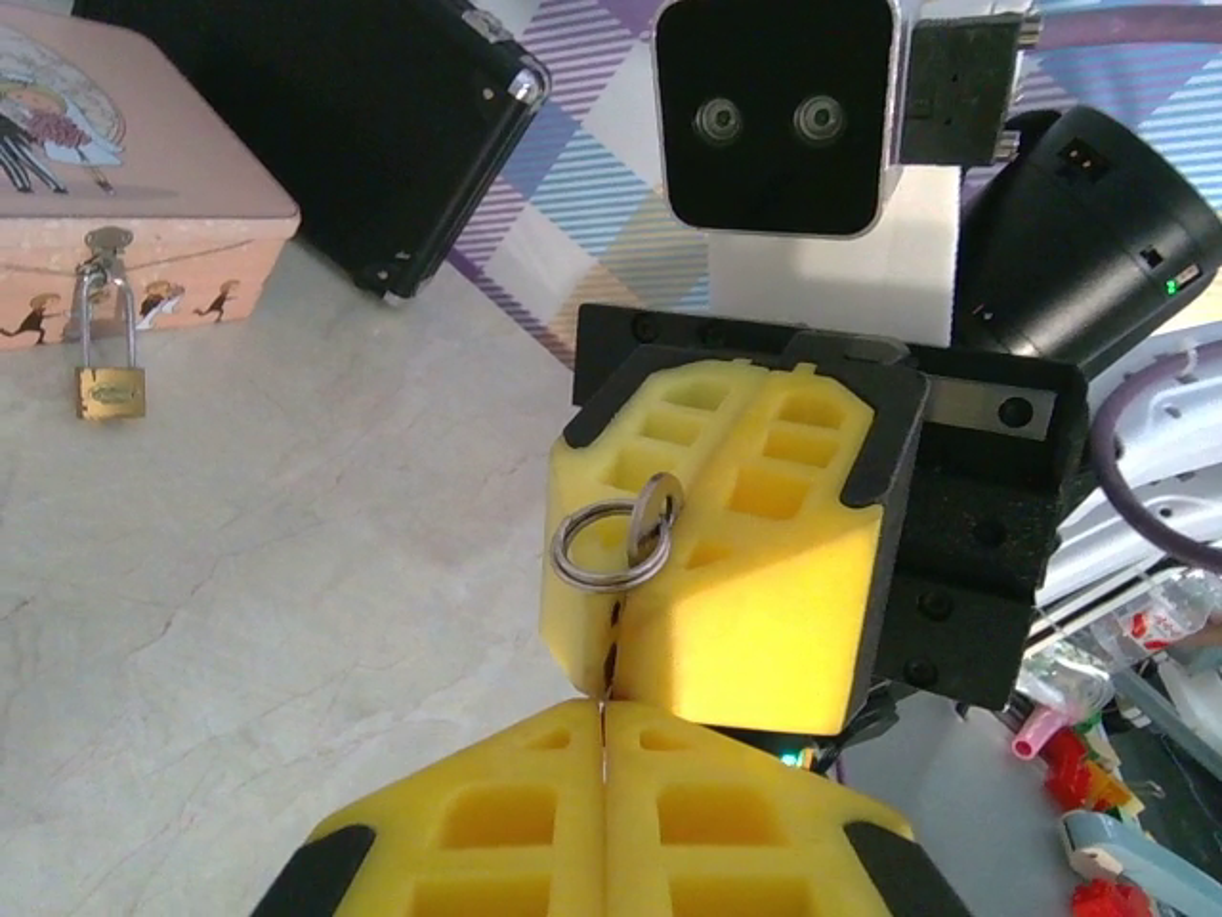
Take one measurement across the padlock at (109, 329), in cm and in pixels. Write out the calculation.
Actual size ~ 9.3 cm
Edges: (107, 228), (111, 417)
Apparent size = sqrt((111 - 107)**2 + (417 - 228)**2) = 189 px
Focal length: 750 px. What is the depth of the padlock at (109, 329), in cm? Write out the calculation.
Depth = focal length * actual size / apparent size = 750 * 9.3 / 189 = 36.9 cm
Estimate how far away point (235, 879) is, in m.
0.291
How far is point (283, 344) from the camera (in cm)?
50.2
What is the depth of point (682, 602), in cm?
8.7
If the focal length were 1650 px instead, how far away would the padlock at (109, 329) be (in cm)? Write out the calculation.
Depth = focal length * actual size / apparent size = 1650 * 9.3 / 189 = 81.2 cm
